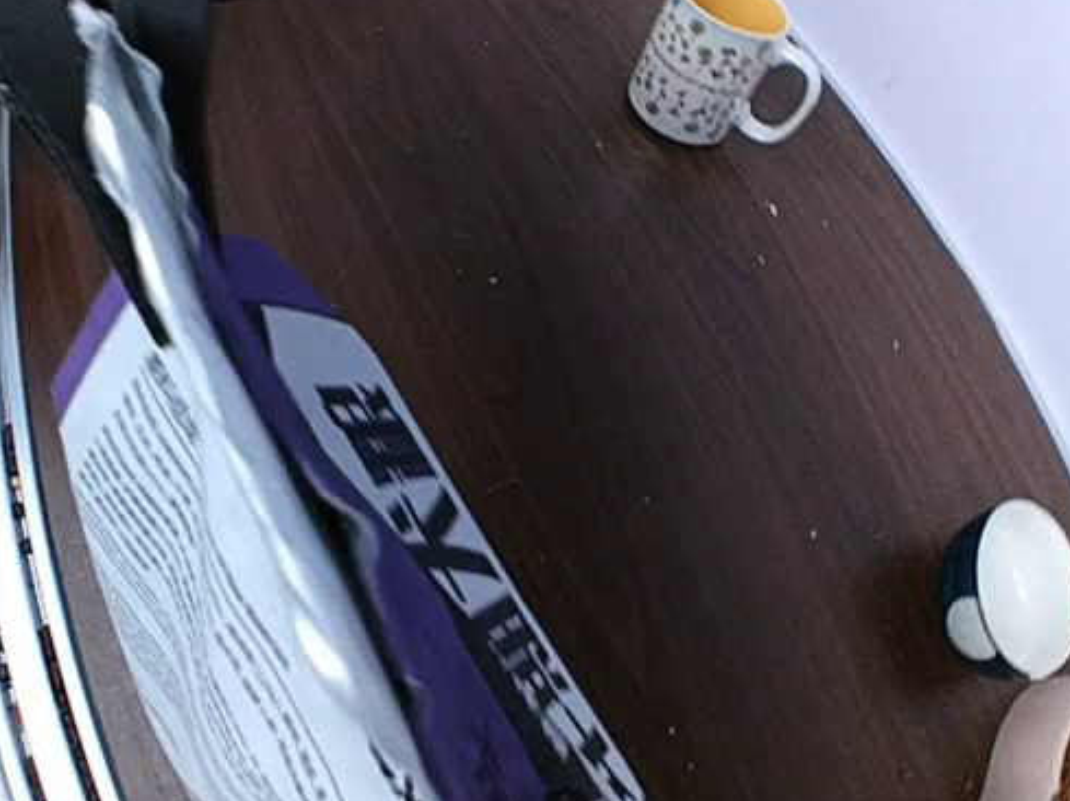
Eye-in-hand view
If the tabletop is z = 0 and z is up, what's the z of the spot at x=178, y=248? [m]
It's 0.290 m up.

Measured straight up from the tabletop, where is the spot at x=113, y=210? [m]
It's 0.289 m up.

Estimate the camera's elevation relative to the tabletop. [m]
It's 0.374 m up.

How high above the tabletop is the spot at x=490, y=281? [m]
It's 0.000 m up.

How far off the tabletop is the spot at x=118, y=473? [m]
Its height is 0.225 m.

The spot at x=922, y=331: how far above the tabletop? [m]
It's 0.000 m up.

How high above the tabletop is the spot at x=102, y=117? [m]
It's 0.304 m up.

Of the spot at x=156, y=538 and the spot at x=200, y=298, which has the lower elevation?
The spot at x=156, y=538 is lower.

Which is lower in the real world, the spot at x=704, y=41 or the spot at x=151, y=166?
The spot at x=704, y=41 is lower.

